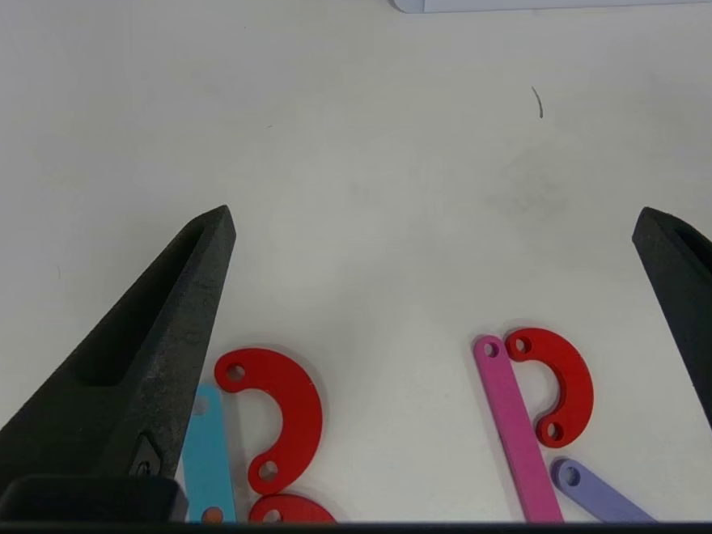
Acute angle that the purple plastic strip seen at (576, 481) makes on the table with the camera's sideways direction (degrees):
35
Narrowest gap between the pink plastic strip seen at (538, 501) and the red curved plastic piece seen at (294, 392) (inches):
3.6
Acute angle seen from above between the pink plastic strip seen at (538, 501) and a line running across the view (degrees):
75
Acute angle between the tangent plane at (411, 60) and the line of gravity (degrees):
90
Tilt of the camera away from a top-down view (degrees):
21
